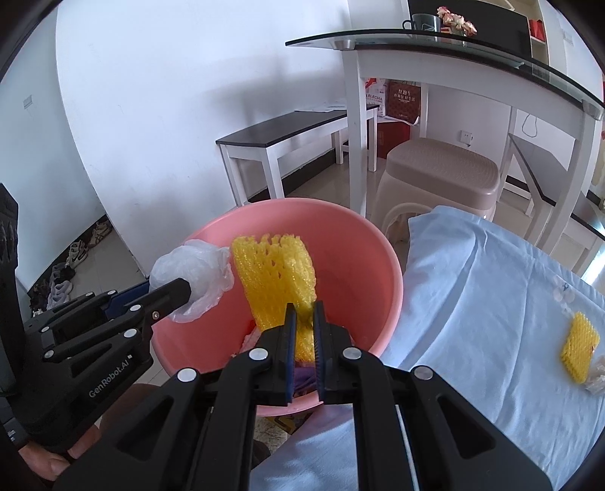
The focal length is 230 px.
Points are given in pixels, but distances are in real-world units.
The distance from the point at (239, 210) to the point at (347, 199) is 106 centimetres.
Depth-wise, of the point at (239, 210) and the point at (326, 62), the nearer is the point at (239, 210).
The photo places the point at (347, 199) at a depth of 125 centimetres.
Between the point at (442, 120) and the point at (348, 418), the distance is 178 centimetres.
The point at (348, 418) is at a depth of 12 centimetres.
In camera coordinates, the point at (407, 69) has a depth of 36 centimetres.
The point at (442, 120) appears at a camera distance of 123 centimetres.
